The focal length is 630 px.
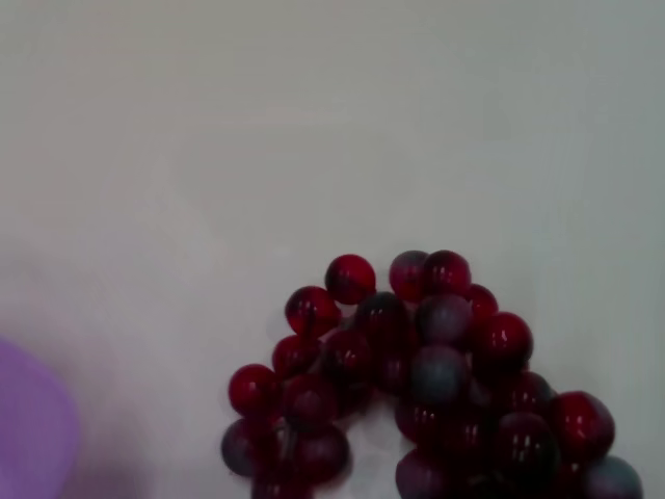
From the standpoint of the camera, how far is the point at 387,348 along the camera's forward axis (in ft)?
0.726

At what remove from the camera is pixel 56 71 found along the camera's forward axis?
358 mm

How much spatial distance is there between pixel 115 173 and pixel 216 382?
128 mm

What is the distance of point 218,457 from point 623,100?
0.813 ft

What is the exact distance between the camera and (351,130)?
12.40 inches

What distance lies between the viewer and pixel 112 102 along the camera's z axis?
0.341 meters

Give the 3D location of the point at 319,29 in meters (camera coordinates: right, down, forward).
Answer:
(-0.011, -0.124, 0.353)

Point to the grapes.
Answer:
(416, 384)

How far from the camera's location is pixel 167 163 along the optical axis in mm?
316

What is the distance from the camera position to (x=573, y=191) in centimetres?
28.4

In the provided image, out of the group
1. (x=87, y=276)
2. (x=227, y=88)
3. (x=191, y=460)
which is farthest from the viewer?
(x=227, y=88)

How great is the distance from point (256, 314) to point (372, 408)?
0.063 meters

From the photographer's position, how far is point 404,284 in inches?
9.66

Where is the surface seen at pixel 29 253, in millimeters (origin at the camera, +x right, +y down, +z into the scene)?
(-144, 1, 295)

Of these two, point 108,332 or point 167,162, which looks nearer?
point 108,332

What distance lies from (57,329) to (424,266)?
159 mm

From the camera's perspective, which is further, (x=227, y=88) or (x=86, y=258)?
(x=227, y=88)

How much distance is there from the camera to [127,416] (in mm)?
248
